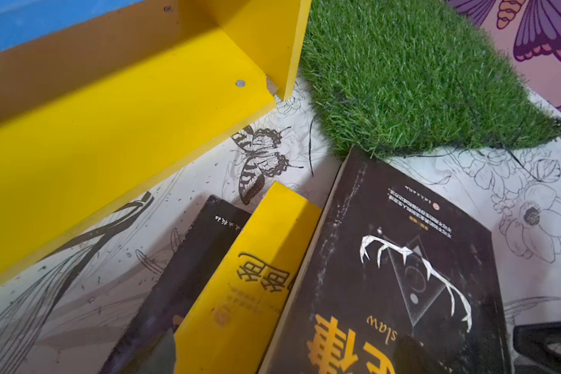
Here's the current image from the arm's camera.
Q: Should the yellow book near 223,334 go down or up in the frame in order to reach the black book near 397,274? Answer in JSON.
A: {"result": "up"}
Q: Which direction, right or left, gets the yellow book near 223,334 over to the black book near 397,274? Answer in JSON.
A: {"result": "right"}
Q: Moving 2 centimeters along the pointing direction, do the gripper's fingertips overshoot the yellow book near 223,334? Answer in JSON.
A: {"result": false}
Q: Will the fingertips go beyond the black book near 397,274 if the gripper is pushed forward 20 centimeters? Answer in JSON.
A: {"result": true}
